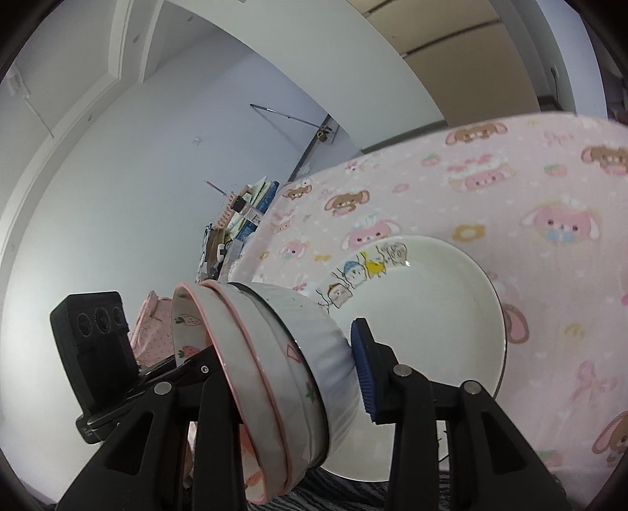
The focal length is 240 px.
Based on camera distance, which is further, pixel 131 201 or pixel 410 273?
pixel 131 201

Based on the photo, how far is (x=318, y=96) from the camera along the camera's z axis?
157.2cm

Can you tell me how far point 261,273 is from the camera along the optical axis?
490mm

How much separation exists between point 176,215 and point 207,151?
2.585ft

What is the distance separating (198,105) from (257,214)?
259.7cm

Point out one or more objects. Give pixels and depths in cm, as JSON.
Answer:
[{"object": "cartoon plate", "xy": [424, 338], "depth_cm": 18.2}]

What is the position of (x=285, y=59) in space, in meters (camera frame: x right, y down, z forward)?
(-0.204, -1.489, 1.304)

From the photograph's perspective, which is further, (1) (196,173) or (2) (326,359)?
(1) (196,173)

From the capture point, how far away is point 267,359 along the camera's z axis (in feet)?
0.25

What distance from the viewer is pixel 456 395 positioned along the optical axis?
0.07 m

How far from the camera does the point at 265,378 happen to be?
0.07 metres

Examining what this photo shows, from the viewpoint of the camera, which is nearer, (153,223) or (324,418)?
(324,418)

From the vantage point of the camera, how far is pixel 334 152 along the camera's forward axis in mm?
2499

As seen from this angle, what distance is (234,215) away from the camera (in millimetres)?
655

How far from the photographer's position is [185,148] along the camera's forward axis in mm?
2132

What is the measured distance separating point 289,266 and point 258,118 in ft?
9.65

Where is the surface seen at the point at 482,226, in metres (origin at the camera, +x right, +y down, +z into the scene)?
(0.166, -0.035, 0.193)

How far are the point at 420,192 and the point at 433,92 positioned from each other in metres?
0.94
